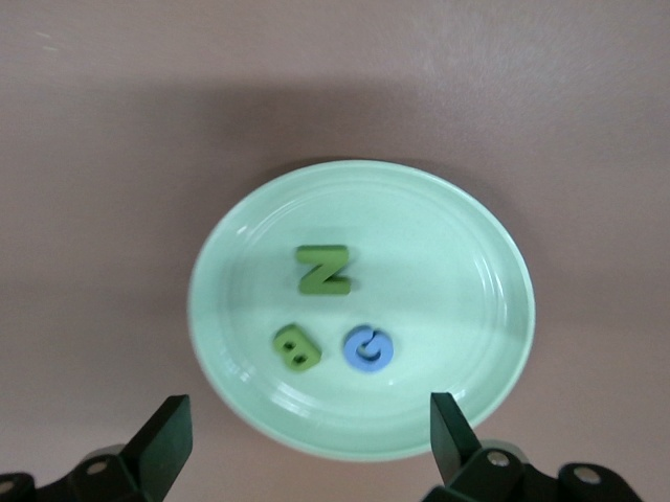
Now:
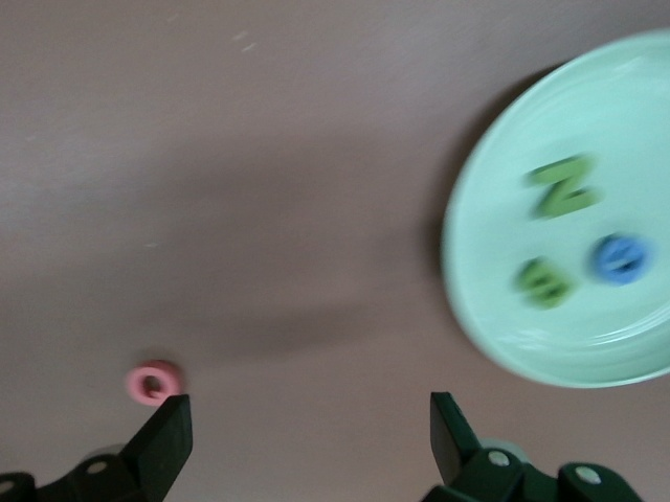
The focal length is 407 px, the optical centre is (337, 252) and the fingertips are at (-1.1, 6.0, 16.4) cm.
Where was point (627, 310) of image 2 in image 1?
[367, 394]
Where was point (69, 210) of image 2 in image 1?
out of view
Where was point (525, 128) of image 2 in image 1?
[292, 205]
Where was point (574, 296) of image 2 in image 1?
[318, 368]
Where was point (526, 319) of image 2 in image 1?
[271, 375]
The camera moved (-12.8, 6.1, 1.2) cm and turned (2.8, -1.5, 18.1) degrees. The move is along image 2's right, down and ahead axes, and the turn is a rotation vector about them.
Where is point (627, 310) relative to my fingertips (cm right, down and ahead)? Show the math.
Same point in image 1: (367, 394)
Lens distortion: small
Corrected for the turn = (367, 394) rotated by (-2.8, 1.5, -18.1) degrees = (425, 398)
Shift in x = 425 - 627 = -202 px
Pixels from centre = 425 - 337 = 88 px
Depth = (focal length × move right - pixels from centre × move ahead) / shift = (407 × (-12.8) - 88 × 1.2) / (-202) = (-5209.6 - 105.6) / (-202) = -5315.2 / (-202) = 26.3 cm
Right of the camera ≈ 19.0 cm
Down from the camera ≈ 3.8 cm
Offset = (right, down, depth) - fingertips = (19.0, 3.8, 26.3) - (-1.1, 6.0, 16.4) = (20.1, -2.2, 9.9) cm
Between the fingers? no
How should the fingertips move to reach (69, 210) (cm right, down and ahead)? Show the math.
Same point in image 1: out of view, so can't triangulate
Depth ≈ 24.1 cm
Right of the camera ≈ -16.1 cm
Down from the camera ≈ -2.5 cm
Offset = (right, down, depth) - fingertips = (-16.1, -2.5, 24.1) - (-1.1, 6.0, 16.4) = (-15.0, -8.5, 7.7) cm
Between the fingers? no
